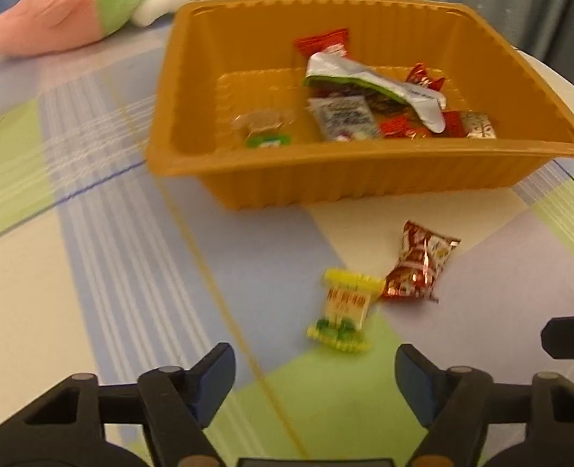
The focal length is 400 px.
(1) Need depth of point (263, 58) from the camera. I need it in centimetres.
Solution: 33.1
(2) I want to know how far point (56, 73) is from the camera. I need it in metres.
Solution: 0.368
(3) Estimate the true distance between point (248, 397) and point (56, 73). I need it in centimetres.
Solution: 40.0
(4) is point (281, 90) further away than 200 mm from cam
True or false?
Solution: true
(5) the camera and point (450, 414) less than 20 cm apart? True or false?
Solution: true
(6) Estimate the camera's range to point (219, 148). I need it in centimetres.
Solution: 27.8
